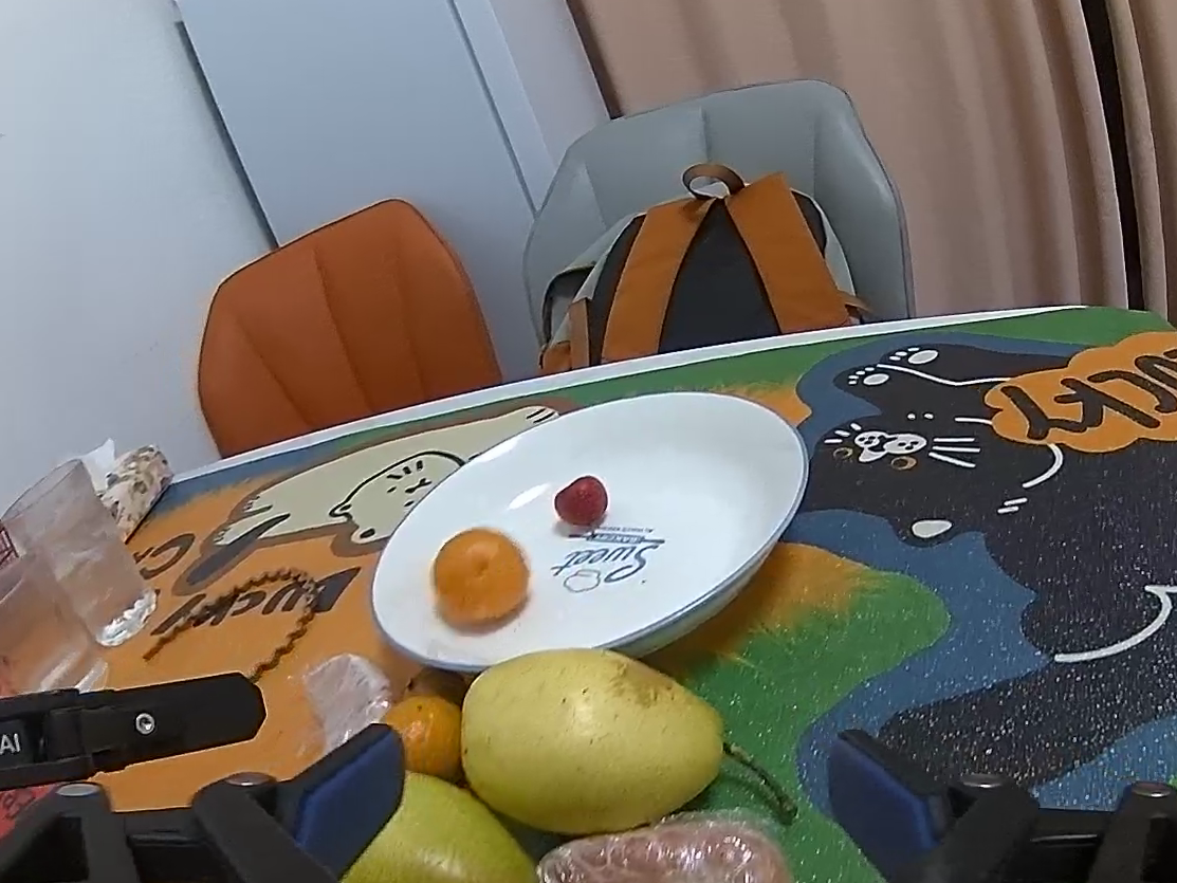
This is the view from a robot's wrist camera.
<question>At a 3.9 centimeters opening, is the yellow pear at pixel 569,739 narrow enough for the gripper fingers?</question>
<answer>no</answer>
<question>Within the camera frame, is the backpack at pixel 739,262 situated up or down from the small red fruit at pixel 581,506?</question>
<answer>up</answer>
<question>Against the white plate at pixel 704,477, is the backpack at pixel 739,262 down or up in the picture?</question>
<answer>up</answer>
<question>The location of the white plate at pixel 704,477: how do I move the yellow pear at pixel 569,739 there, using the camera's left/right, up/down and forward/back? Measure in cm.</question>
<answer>right: 6 centimeters, up: 9 centimeters and forward: 17 centimeters</answer>
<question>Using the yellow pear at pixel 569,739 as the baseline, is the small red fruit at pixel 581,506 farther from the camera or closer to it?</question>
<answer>farther</answer>
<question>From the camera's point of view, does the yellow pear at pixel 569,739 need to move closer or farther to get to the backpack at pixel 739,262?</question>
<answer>farther</answer>
